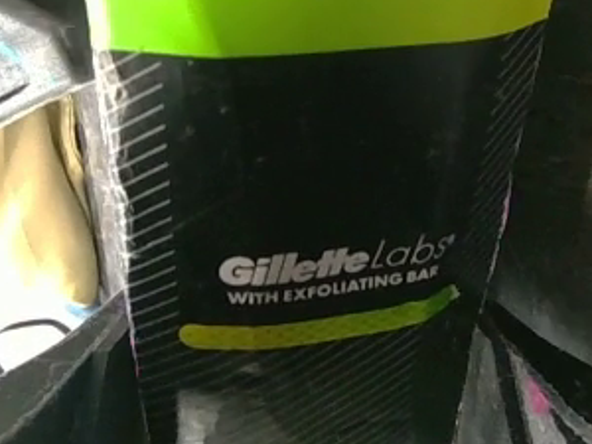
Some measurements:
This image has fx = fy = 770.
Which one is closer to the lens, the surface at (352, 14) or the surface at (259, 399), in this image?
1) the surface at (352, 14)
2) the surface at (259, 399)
1) the surface at (352, 14)
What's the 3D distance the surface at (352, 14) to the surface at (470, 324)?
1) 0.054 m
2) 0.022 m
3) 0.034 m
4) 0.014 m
1) 0.054 m
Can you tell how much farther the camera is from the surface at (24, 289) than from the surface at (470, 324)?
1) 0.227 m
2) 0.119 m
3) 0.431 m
3) 0.431 m
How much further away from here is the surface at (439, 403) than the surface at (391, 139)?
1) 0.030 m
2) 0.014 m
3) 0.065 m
1) 0.030 m
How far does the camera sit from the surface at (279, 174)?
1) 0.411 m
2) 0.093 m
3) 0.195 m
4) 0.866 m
2) 0.093 m
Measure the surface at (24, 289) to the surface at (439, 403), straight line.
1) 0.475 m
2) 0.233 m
1) 0.475 m
